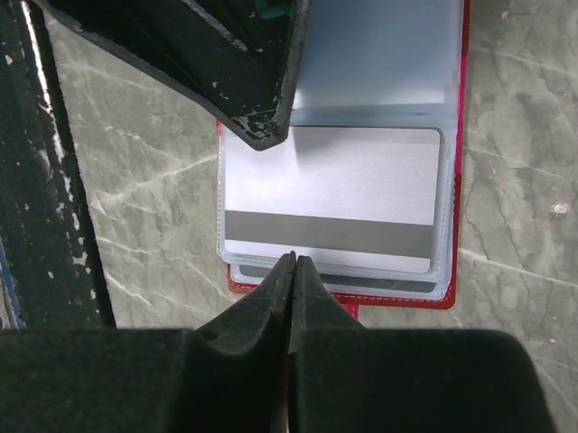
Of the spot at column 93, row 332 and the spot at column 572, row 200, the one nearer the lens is the spot at column 93, row 332.
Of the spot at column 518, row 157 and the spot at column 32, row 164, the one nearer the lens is the spot at column 518, row 157.
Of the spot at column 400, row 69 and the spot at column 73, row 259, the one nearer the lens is the spot at column 400, row 69.
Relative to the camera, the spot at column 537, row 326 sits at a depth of 156 millimeters.
